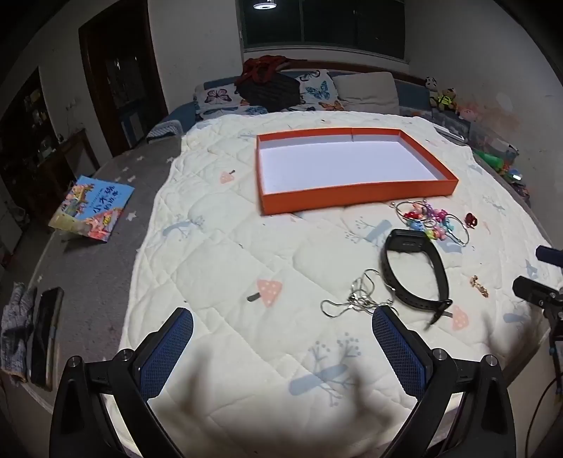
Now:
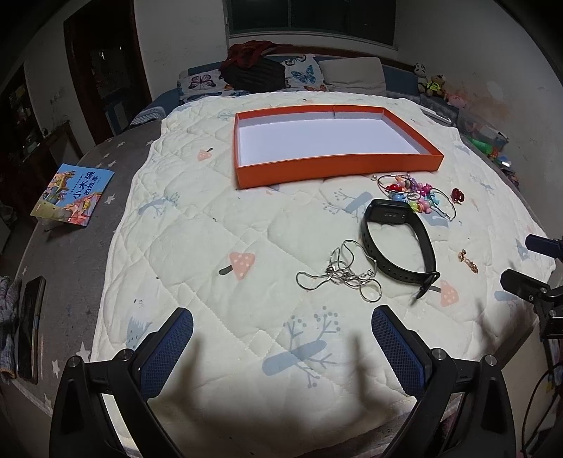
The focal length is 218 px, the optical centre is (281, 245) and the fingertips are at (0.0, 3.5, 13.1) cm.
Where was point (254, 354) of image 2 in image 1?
[281, 377]
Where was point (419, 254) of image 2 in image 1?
[434, 282]
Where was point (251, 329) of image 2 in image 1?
[278, 353]
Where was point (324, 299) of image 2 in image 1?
[346, 326]
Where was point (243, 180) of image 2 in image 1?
[268, 207]
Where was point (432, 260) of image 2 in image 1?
[445, 287]
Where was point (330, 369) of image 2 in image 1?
[350, 389]
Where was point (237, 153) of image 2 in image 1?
[260, 178]
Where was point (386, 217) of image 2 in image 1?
[404, 246]
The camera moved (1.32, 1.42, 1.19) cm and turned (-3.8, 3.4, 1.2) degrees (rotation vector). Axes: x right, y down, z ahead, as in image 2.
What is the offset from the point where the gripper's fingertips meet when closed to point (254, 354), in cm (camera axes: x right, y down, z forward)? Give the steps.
Match in image 1: (281, 377)
Lens distortion: too large to triangulate
Estimated depth ~ 15.2 cm
Right of the camera ~ -2.1 cm
Down from the camera ~ 8.4 cm
Offset = (right, down, depth) - fingertips = (-2.1, 8.4, 15.2) - (0.0, 3.5, 13.1) = (-2.1, 4.9, 2.1) cm
Would the fingertips close on that exact spot? no
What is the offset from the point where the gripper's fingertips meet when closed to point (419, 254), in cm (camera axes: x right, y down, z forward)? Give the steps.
Match in image 1: (434, 282)
Lens distortion: too large to triangulate
Estimated depth ~ 20.2 cm
Right of the camera ~ 14.9 cm
Down from the camera ~ 0.9 cm
Offset = (right, down, depth) - fingertips = (14.9, 0.9, 20.2) - (0.0, 3.5, 13.1) = (14.9, -2.6, 7.1) cm
Would the fingertips close on that exact spot? no
